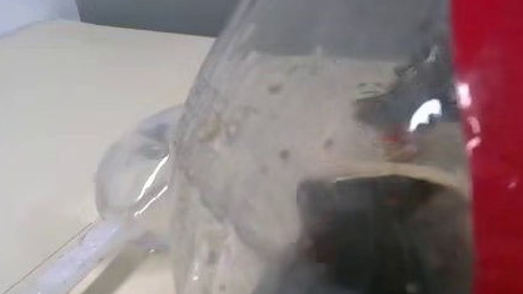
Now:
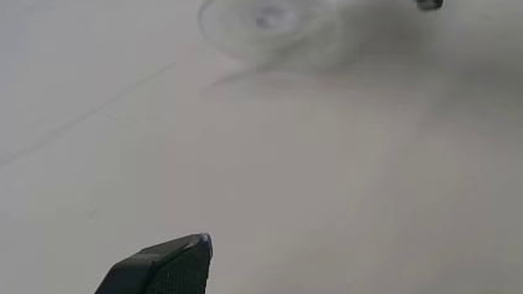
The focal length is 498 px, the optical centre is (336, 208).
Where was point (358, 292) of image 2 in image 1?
out of view
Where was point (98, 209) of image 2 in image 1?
out of view
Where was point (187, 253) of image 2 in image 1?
on the gripper
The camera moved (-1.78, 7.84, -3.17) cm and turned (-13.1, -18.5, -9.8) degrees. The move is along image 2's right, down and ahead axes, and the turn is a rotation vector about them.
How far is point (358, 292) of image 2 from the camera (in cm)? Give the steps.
In image 1: out of view, so can't triangulate
Depth ≈ 16.6 cm
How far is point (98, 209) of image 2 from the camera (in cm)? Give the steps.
In image 1: out of view, so can't triangulate
Depth ≈ 20.4 cm
